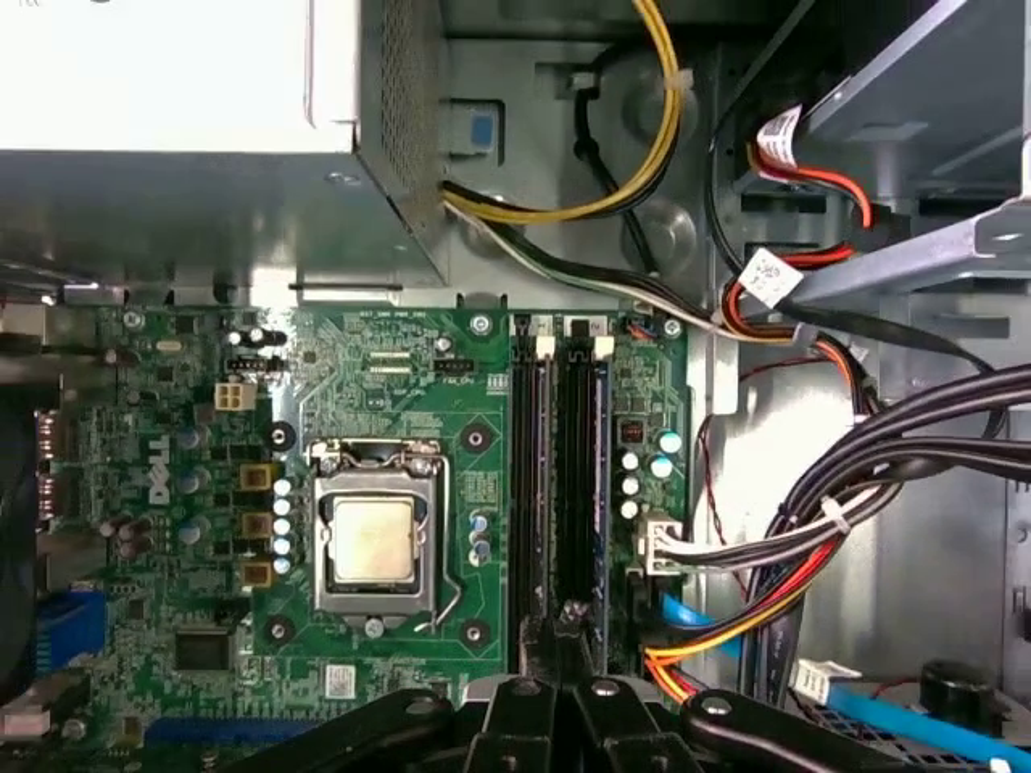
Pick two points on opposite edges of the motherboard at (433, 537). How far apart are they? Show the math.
True span ≈ 20.8 cm
Edge pixels: (82, 537), (632, 537)
Apparent span = 632 - 82 = 550 px
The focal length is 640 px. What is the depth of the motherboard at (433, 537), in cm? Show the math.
Depth = focal length * true span / apparent span = 640 * 20.8 / 550 = 24.2 cm
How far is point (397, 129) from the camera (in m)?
0.137
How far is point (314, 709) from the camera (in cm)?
24.5
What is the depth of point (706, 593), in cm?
25.8
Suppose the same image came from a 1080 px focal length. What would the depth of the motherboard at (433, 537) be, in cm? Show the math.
Depth = focal length * true span / apparent span = 1080 * 20.8 / 550 = 40.8 cm
